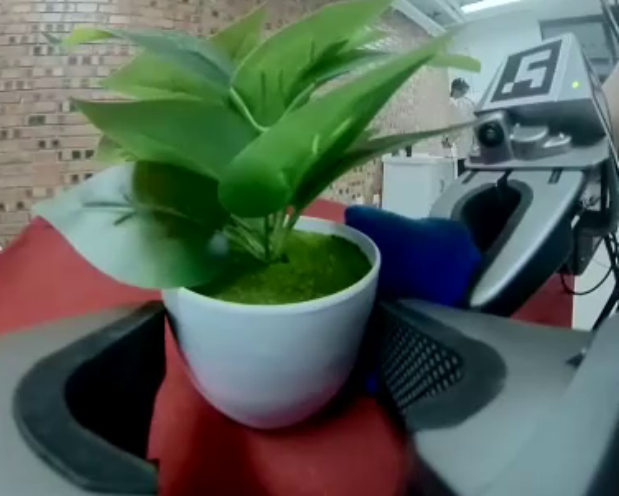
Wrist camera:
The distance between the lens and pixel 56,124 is 81.0 cm.
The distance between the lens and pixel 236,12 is 115.0 cm.
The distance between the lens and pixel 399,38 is 228.7 cm.
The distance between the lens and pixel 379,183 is 268.4 cm.
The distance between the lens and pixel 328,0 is 154.5 cm.
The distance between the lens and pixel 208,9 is 103.7 cm.
